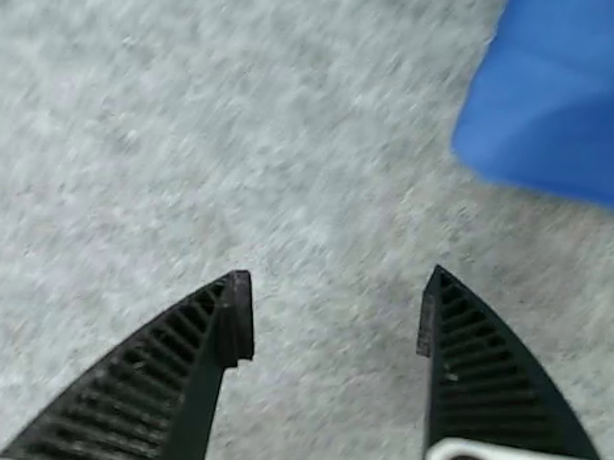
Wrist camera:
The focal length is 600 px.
closer one? point 560,355 / point 61,54 Point 61,54
Does point 135,258 lie beyond 170 mm of the camera? (Y/N) Y
How far is point 454,12 from where the picture was taken? In millimetres, please. 189 mm
Is point 539,101 less than 300 mm away from where the picture was taken? (Y/N) Y
For this image, determine the depth of point 24,351. In millimetres, please. 242 mm
Report the depth value at point 362,8. In millimetres, please. 187 mm
Report the point-to-point distance between point 560,355 and point 539,101. In millimetres, please. 119 mm
how far apart point 454,12 and point 135,258
In millimetres, please. 143 mm
